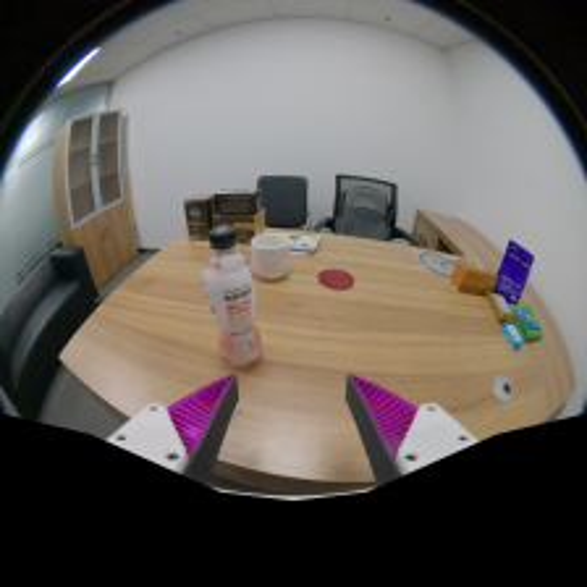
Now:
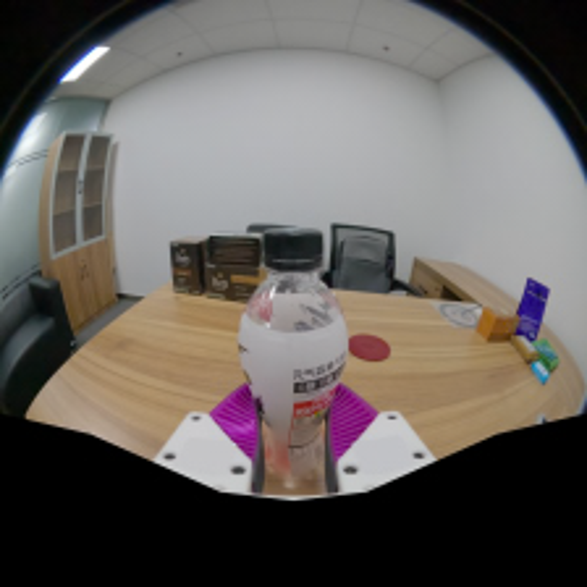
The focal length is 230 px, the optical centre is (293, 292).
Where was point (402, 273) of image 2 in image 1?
[404, 224]
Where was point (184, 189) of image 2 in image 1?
[197, 148]
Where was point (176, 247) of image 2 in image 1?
[189, 204]
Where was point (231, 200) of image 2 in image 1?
[243, 154]
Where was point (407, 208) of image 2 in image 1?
[413, 162]
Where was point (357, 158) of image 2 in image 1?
[363, 114]
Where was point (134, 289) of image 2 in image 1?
[153, 243]
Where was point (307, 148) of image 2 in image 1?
[314, 104]
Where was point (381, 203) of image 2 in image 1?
[387, 155]
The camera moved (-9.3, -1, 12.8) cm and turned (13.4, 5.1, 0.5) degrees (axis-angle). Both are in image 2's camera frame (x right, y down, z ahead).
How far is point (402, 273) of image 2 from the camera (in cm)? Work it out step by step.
Match in image 1: (404, 224)
Lens distortion: too large to triangulate
Depth ~ 178.6 cm
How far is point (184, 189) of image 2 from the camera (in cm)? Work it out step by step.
Match in image 1: (197, 148)
Lens distortion: too large to triangulate
Depth ~ 163.8 cm
